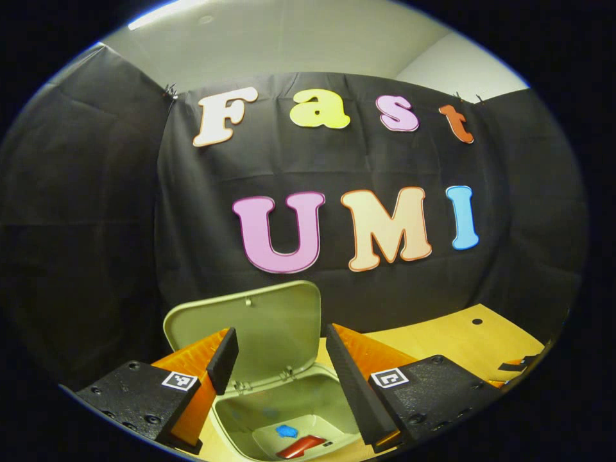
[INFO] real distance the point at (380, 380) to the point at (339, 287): 63.0 centimeters.
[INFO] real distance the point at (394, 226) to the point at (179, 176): 80.0 centimeters.
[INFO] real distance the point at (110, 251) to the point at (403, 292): 98.0 centimeters.
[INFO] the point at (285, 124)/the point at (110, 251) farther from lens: The point at (285, 124).
